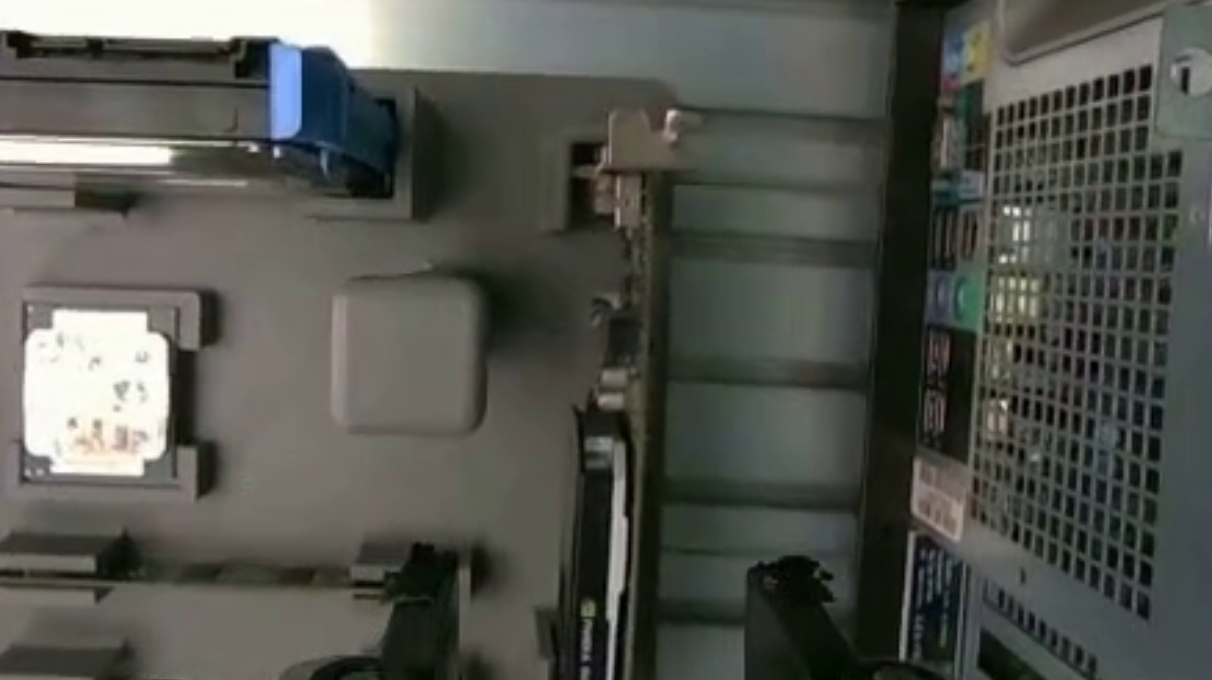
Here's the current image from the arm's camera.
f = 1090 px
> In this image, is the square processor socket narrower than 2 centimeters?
No.
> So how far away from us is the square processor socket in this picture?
32.4 centimeters.
